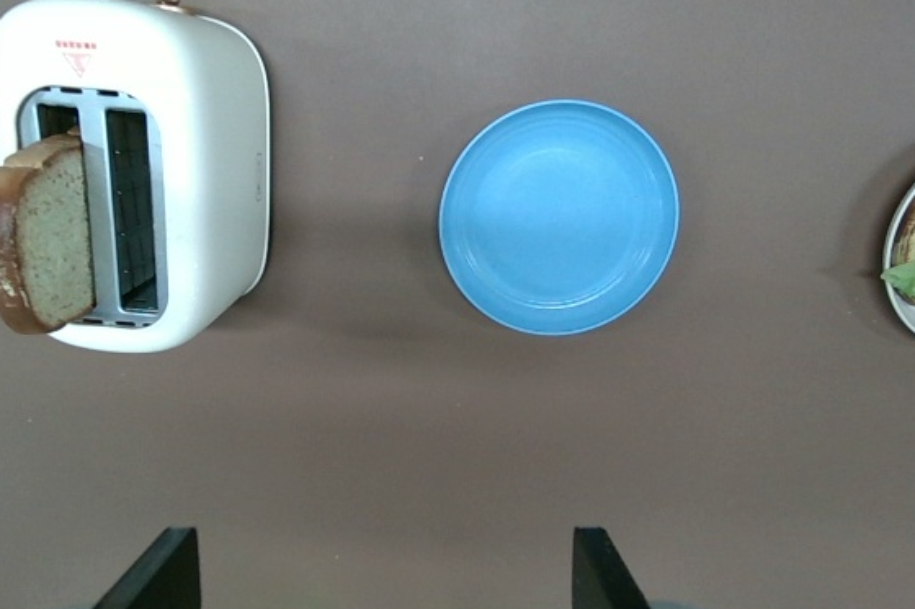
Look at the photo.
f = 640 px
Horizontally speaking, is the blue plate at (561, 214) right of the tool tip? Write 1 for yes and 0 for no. 1
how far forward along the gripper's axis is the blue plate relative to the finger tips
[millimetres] 389 mm
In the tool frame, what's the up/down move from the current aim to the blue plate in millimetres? Up by 103 mm
